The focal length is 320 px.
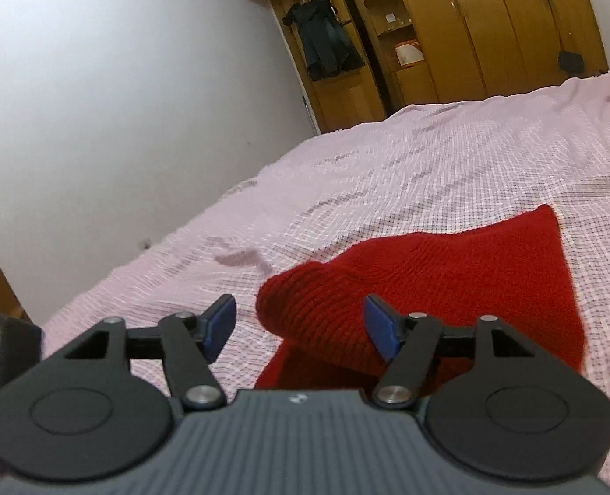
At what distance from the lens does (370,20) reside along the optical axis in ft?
8.470

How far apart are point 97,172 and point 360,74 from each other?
247.8 cm

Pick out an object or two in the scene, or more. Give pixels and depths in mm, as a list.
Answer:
- wide bed (448, 158): 631 mm
- plain white wall (98, 84): 1491 mm
- wooden wardrobe (492, 19): 1727 mm
- dark coat (326, 36): 2580 mm

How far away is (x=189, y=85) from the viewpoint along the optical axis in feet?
6.809

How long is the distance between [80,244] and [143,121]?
0.874 m

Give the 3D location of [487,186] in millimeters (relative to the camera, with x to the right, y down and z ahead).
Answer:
(289, -92, 452)

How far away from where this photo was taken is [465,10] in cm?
179.0

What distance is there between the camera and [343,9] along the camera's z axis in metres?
2.502

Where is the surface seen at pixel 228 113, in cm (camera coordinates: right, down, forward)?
(-60.7, -106.6, 240.0)

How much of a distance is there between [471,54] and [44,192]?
9.872 feet

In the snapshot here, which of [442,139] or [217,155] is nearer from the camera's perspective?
[442,139]

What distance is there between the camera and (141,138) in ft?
5.832

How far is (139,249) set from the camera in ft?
5.800

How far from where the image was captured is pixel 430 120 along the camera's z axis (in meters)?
1.016

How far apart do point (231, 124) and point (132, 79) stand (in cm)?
92.0

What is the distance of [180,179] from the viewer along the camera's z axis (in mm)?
2029

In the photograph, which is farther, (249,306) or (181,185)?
(181,185)

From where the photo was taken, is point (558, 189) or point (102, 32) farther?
point (102, 32)
